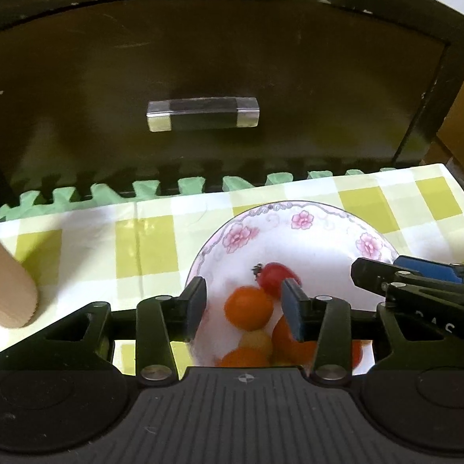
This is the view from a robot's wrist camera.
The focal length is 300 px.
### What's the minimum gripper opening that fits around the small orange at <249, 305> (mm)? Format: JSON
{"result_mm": 32}

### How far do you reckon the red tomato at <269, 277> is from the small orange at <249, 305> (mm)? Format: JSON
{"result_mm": 28}

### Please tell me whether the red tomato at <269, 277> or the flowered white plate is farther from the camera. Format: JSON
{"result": "flowered white plate"}

